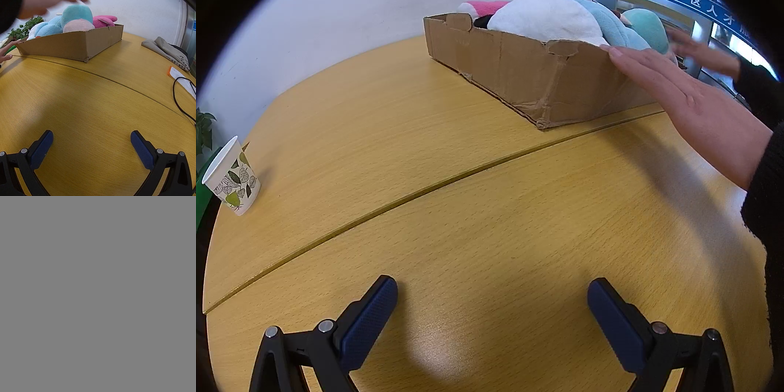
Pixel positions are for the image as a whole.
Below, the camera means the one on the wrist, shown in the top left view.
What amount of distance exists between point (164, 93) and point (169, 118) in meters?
0.069

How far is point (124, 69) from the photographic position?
0.743 feet

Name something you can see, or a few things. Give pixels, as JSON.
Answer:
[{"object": "folded grey cloth", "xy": [167, 51]}, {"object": "potted plant", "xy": [24, 30]}, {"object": "orange-edged paper", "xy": [186, 84]}, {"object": "black cable", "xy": [191, 105]}]

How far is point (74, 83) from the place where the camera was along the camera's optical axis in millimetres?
185

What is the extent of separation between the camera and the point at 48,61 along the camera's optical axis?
247 mm

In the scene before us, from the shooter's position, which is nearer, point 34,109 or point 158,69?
point 34,109

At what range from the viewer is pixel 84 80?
19.2 cm

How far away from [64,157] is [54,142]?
0.083ft

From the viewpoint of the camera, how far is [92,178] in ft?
0.266

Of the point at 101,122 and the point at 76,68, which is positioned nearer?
the point at 101,122

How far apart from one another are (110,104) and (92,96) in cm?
3.5

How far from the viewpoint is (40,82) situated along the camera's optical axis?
18.5 cm

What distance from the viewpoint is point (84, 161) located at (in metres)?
0.097

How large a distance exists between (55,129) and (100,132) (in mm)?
67

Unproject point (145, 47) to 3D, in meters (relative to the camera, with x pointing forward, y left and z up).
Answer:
(0.394, -0.254, 0.269)

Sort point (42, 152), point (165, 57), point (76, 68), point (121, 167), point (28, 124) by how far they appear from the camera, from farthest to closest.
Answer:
point (165, 57)
point (76, 68)
point (28, 124)
point (121, 167)
point (42, 152)

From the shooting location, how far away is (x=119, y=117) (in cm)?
14.1

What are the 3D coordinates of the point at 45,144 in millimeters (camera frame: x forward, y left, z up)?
(81, 57, -52)
